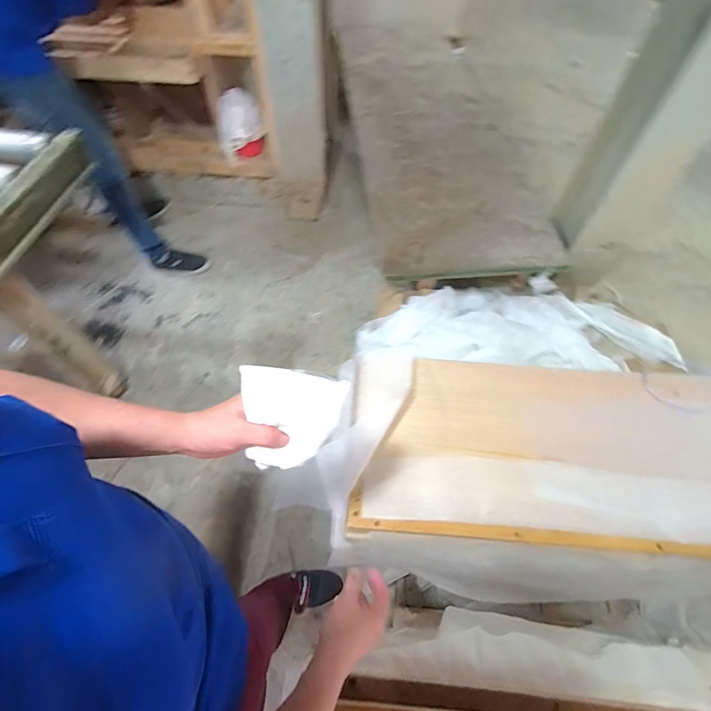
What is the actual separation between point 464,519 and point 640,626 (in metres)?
0.64

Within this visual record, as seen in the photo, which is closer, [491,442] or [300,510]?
[491,442]

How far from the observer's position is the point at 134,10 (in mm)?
1463

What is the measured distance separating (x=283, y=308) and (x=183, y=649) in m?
1.49

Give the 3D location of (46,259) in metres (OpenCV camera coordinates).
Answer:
(-1.476, -0.460, 1.875)

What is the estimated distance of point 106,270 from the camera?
1.86 m

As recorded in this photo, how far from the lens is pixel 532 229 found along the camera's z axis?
170.3cm

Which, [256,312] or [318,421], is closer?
[318,421]

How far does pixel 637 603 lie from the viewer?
3.311ft

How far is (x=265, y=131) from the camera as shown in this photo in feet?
5.79

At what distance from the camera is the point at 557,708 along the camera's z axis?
519 millimetres

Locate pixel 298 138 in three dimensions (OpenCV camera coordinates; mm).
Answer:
(-260, -982, 1775)

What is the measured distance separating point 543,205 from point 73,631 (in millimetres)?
2106

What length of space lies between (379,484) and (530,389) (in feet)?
1.41

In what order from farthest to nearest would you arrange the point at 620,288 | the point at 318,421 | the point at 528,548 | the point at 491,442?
1. the point at 620,288
2. the point at 491,442
3. the point at 528,548
4. the point at 318,421

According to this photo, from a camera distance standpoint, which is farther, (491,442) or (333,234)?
(333,234)

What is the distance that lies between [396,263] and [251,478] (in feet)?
3.17

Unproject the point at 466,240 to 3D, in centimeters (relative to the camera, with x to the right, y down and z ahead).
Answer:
(47.8, -49.3, 168.8)

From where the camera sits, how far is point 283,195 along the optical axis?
6.648ft

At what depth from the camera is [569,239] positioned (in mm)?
1600

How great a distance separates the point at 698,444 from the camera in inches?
33.44

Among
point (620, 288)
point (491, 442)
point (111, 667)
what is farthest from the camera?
point (620, 288)

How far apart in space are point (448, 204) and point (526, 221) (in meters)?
0.35
